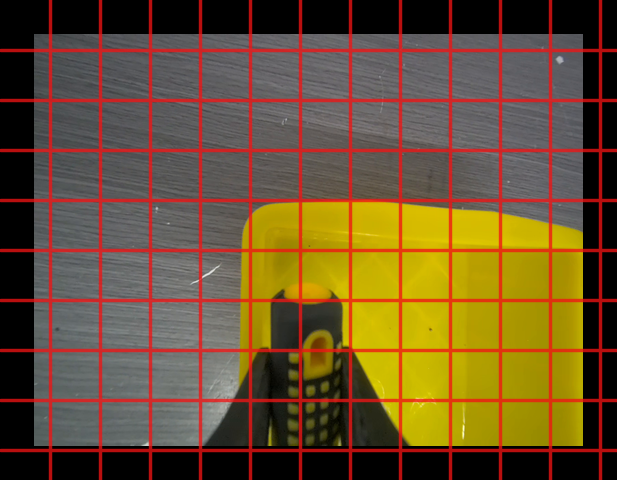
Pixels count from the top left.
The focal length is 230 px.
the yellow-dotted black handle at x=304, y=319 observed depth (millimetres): 70
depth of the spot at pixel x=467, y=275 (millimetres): 189
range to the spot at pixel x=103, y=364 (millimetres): 153
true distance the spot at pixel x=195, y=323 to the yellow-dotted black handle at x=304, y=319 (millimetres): 127
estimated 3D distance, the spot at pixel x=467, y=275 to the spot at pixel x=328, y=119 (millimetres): 159
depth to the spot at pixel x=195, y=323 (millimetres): 162
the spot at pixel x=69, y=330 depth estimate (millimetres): 150
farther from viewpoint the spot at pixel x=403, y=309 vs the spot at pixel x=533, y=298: spot at pixel x=403, y=309
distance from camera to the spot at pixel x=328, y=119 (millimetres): 179
